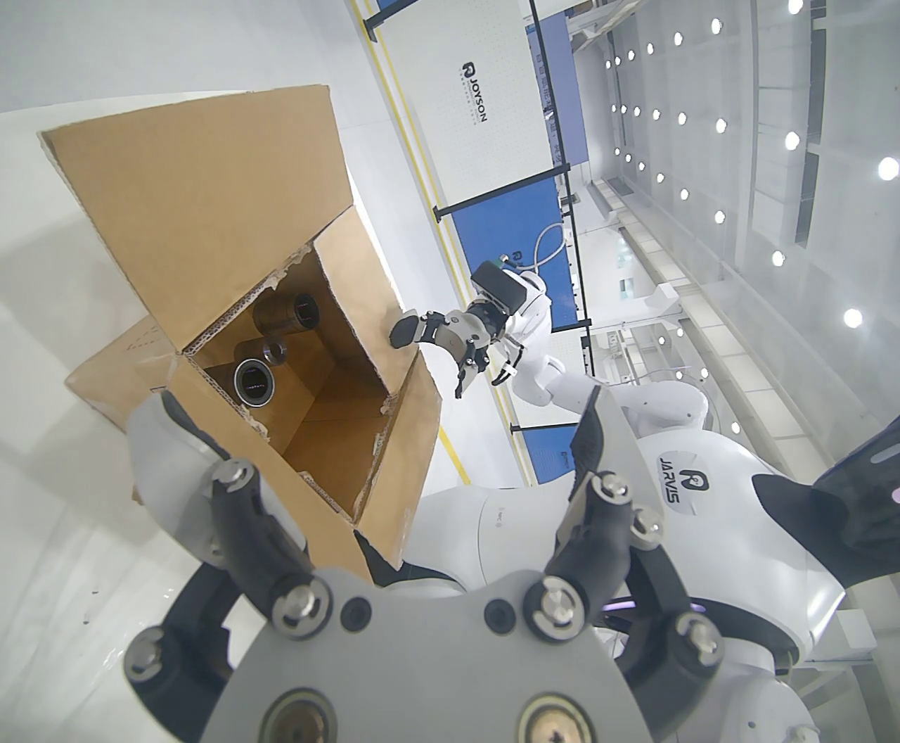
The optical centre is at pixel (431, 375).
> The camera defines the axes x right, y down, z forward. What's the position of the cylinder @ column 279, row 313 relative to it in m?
(-0.190, -0.081, 0.421)
